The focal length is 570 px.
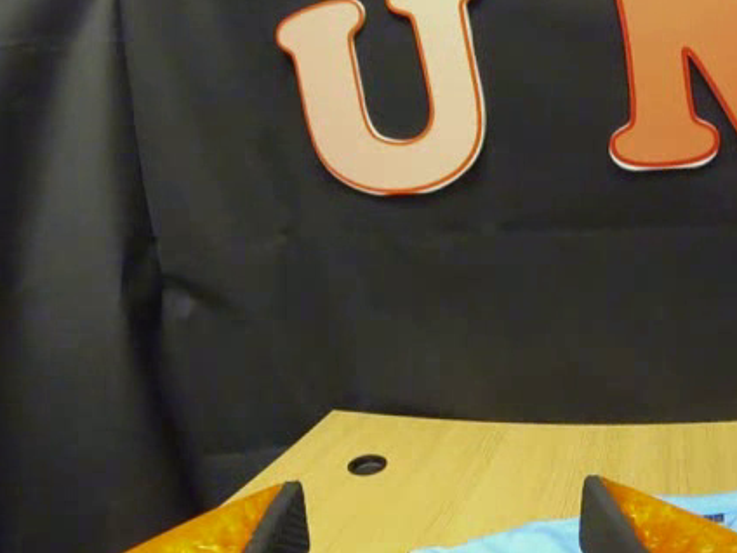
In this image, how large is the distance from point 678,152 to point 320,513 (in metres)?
0.638

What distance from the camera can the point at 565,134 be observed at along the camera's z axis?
58.5cm

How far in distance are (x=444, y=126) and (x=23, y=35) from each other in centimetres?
71.1

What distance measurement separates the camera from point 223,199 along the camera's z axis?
0.856m

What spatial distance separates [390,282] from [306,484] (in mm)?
338

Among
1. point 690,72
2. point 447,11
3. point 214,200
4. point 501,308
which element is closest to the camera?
point 690,72

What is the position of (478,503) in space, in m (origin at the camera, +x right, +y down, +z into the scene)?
(0.125, 0.309, 0.605)

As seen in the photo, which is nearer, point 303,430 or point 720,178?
point 720,178

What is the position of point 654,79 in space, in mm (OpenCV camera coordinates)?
(301, -242, 504)

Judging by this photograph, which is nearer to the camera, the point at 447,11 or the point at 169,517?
the point at 447,11

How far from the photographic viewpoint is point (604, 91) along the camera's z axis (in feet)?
1.785

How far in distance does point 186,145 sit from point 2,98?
1.091ft

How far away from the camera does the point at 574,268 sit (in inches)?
24.92

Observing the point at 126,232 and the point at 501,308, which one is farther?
the point at 126,232

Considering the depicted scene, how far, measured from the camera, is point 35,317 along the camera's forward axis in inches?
29.37

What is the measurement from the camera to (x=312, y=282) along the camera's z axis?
837mm

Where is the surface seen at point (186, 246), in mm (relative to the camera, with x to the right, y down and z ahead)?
(-303, -55, 890)

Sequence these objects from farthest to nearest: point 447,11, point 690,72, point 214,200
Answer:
point 214,200
point 447,11
point 690,72

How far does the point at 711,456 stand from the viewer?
0.565 metres

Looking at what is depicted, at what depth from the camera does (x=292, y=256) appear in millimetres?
840

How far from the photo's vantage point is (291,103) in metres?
0.765

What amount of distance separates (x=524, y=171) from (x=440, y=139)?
113 millimetres

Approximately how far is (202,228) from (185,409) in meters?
0.365
